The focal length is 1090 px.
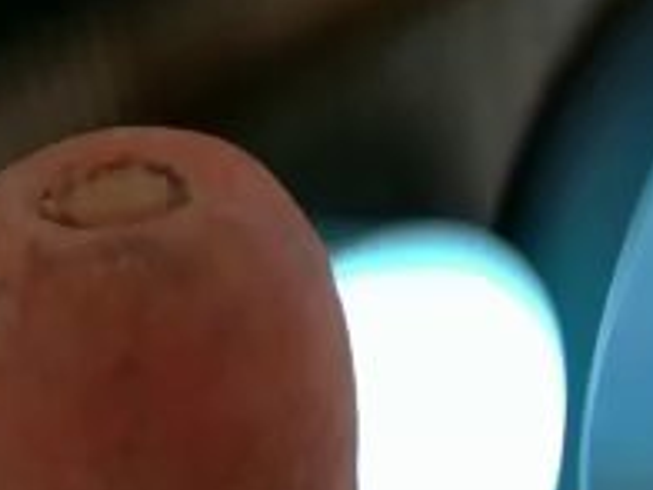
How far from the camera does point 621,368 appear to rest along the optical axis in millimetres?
345

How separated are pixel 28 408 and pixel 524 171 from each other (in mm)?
229

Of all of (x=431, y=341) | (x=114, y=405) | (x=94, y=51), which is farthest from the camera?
(x=431, y=341)

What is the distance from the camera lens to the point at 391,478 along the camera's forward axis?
24.5 centimetres

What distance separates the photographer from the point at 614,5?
286 mm

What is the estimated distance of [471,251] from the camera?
0.211 m

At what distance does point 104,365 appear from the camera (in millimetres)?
65

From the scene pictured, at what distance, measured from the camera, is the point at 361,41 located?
232 millimetres

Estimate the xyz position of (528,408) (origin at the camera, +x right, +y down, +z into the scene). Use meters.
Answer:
(0.043, 0.036, 0.245)

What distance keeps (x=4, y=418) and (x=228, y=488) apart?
0.015 meters

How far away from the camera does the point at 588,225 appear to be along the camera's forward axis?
0.260 m

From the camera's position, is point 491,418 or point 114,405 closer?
point 114,405

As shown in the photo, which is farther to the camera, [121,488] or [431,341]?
[431,341]

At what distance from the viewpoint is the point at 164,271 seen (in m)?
0.067

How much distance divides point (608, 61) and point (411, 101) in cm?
6.3

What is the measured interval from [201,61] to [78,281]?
0.478 feet

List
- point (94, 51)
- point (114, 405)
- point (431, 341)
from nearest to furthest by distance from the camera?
point (114, 405) → point (94, 51) → point (431, 341)

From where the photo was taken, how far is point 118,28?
192 mm

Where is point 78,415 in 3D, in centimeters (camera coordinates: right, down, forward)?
(-1.6, 1.1, 6.6)

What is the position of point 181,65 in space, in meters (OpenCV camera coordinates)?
(-0.028, -0.034, 0.203)

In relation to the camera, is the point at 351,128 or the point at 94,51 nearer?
the point at 94,51
